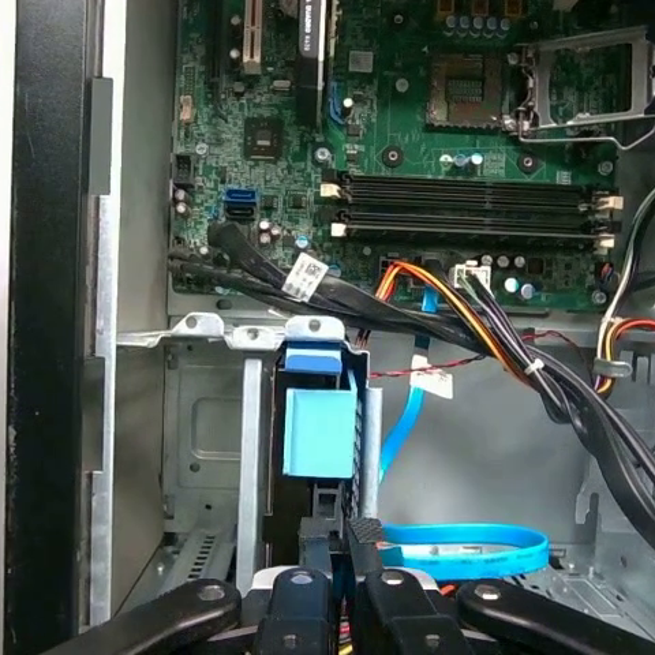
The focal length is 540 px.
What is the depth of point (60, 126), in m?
0.140
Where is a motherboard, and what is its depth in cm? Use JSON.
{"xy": [358, 130], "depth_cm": 29.5}
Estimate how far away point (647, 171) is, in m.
0.307
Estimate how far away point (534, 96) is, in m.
0.290
